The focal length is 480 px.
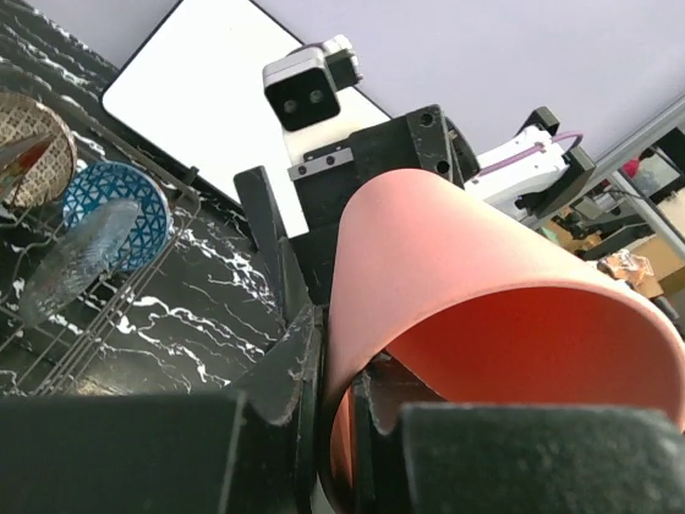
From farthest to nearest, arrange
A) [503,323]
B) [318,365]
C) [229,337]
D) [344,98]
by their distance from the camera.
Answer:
[229,337] > [344,98] > [503,323] > [318,365]

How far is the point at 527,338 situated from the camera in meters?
0.156

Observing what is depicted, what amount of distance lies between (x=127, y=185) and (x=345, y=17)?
491 mm

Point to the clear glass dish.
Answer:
(80,261)

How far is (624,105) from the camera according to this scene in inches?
33.17

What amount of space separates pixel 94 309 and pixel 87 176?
144 millimetres

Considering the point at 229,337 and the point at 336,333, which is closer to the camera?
the point at 336,333

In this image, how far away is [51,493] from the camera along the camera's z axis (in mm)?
30

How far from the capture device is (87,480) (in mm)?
30

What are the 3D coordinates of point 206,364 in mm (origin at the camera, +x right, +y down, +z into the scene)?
(-163, 128, 572)

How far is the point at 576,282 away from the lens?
88 millimetres

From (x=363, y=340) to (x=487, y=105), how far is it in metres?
0.852

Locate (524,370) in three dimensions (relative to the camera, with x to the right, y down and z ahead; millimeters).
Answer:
(59, 36, 153)

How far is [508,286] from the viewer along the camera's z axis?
88 mm

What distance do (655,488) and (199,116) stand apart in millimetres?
781

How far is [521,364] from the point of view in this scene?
15.5 centimetres

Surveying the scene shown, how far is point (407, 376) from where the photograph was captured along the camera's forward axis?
90mm

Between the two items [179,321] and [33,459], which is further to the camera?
[179,321]
